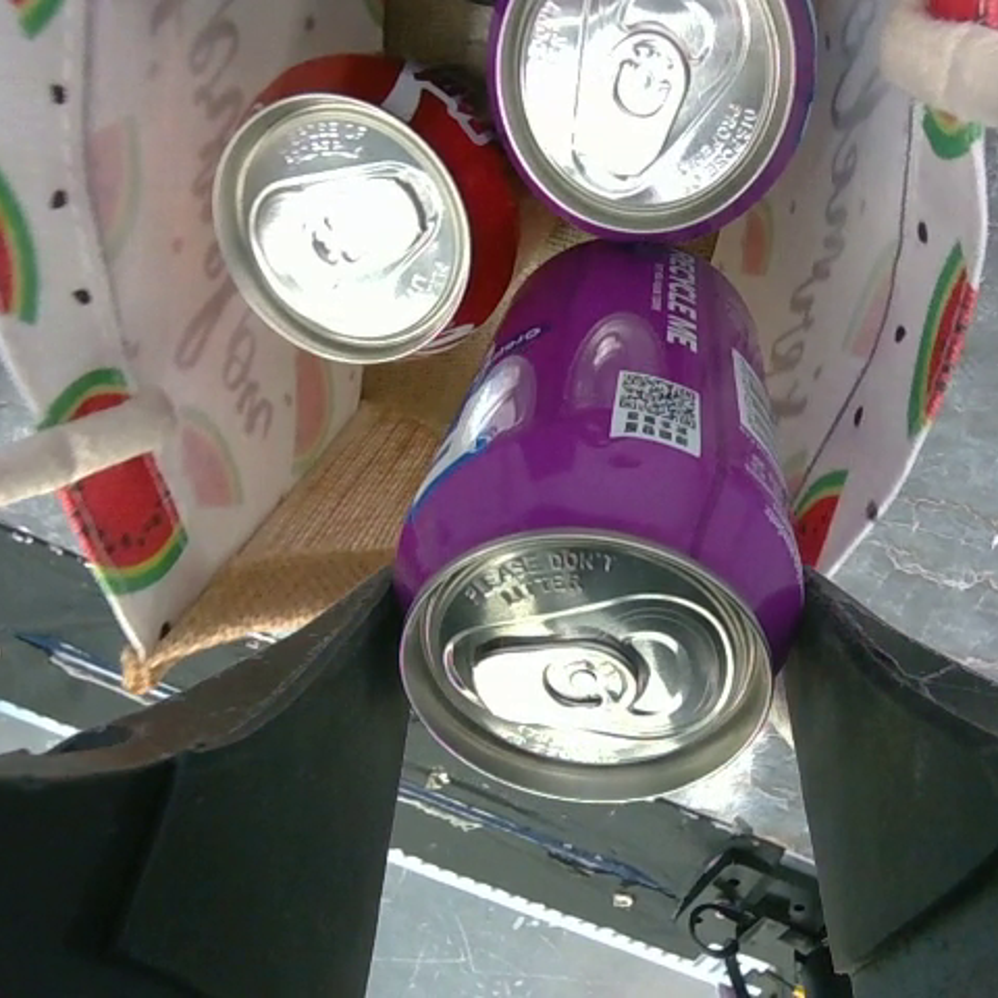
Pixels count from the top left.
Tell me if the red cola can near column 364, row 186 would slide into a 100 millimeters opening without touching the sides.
Yes
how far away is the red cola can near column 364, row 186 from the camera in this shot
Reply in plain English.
It's 159 millimeters away.
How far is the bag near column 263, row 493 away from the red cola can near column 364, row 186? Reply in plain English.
That's roughly 99 millimeters.
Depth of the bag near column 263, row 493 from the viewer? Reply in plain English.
Around 222 millimeters.
